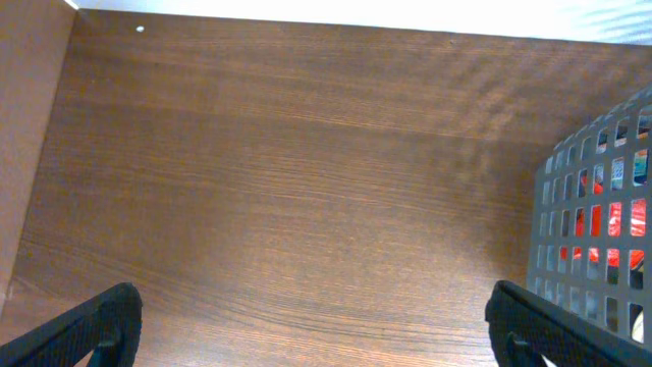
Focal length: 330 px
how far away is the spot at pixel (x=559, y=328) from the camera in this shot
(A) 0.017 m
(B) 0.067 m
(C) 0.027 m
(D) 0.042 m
(B) 0.067 m
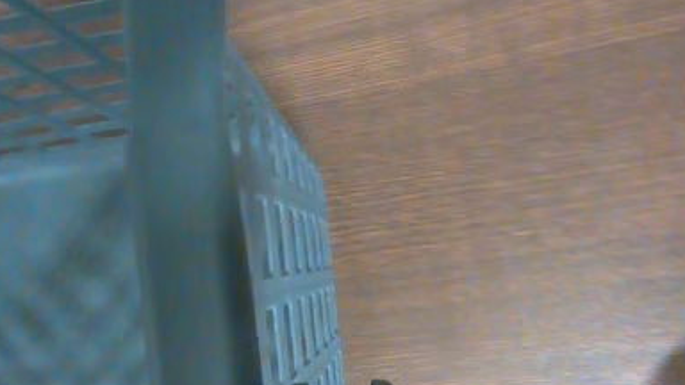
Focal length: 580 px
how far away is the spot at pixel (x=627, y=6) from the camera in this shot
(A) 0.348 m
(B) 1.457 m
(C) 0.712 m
(A) 0.348 m
